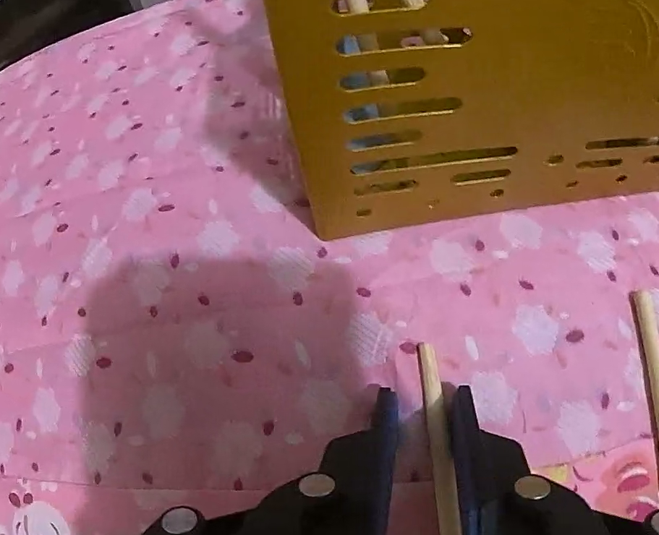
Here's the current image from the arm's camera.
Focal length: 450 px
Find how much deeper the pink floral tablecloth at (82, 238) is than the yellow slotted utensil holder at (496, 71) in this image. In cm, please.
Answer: 7.1
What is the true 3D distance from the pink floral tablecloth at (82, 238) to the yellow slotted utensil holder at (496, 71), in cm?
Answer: 16.2
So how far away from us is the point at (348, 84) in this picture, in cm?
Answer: 10.1
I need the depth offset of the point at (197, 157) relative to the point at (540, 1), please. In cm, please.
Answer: 9.9
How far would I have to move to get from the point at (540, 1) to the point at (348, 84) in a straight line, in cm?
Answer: 4.8
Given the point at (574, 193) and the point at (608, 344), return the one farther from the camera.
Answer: point at (574, 193)
